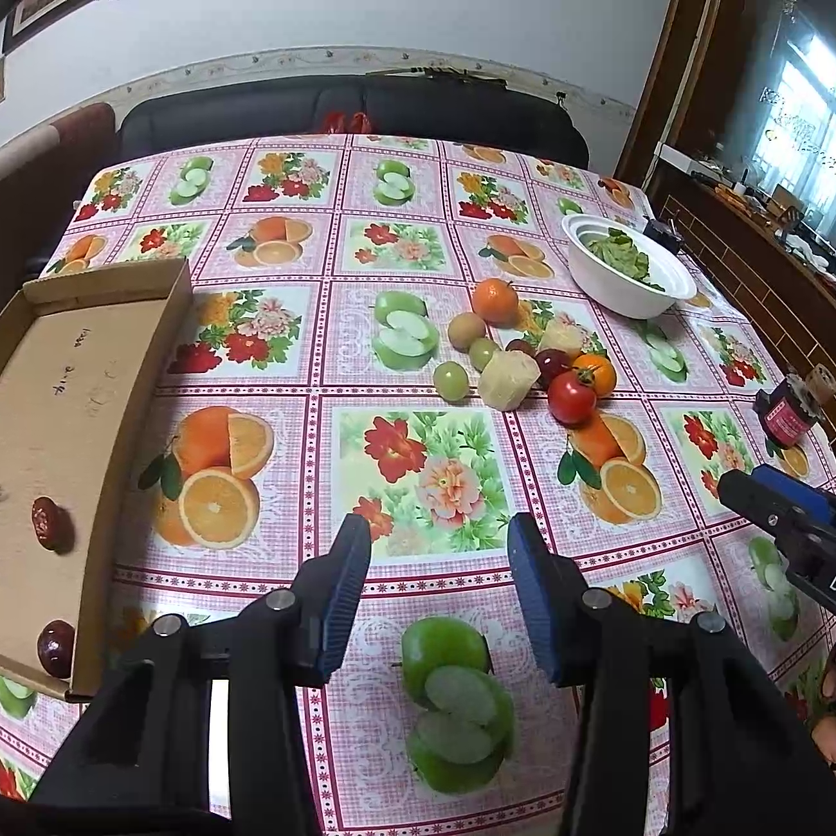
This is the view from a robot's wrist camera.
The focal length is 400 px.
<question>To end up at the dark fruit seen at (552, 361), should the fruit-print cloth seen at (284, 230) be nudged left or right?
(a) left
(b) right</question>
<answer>b</answer>
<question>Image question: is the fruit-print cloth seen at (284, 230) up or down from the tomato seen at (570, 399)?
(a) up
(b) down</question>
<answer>a</answer>
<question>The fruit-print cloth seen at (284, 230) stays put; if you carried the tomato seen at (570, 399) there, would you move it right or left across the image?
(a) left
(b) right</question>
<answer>a</answer>
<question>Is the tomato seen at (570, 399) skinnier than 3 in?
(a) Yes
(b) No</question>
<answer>a</answer>
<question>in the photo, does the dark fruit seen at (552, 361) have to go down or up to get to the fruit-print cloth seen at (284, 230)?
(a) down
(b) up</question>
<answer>b</answer>
